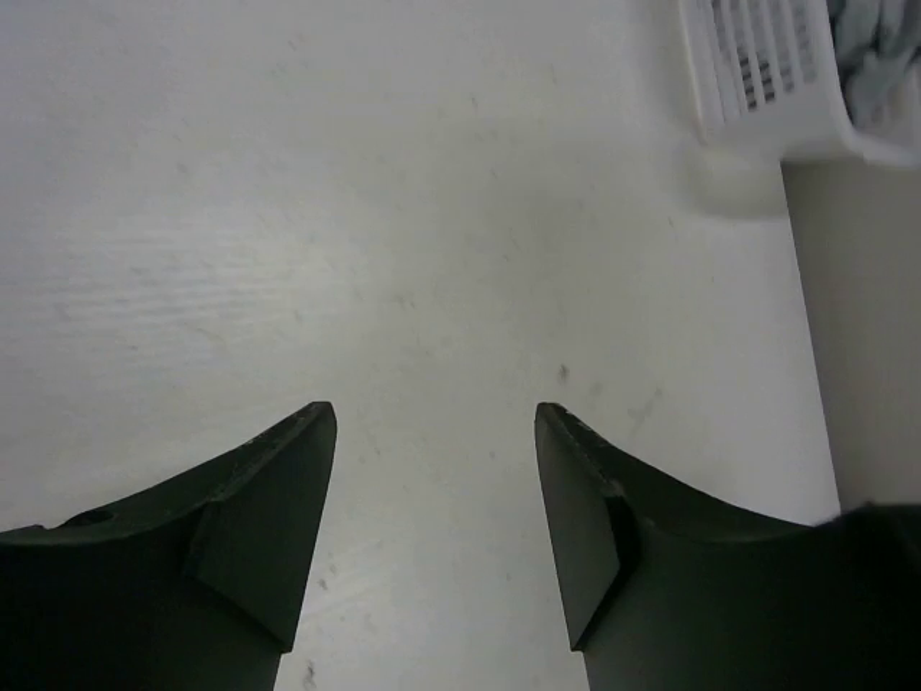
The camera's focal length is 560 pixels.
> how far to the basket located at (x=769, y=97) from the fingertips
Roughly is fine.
41 cm, roughly.
